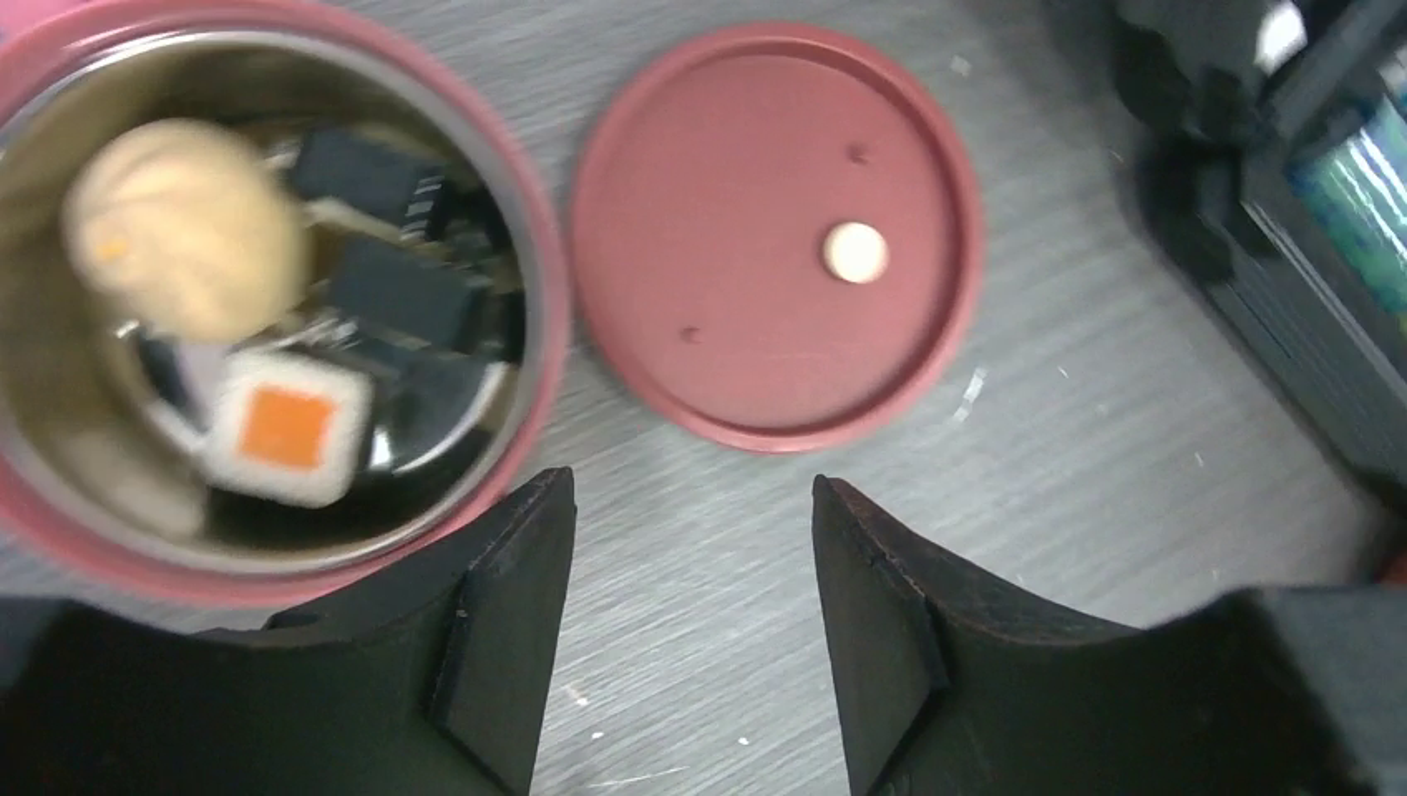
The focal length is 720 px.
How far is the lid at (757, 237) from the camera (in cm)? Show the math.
True span ~ 14.4 cm
Edges: (571, 237), (981, 237)
Span in the image = 981 - 571 = 410 px
Depth = focal length * true span / span in the image = 720 * 14.4 / 410 = 25.3 cm
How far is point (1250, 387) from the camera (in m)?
0.31
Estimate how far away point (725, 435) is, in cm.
24.6
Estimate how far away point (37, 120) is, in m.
0.16
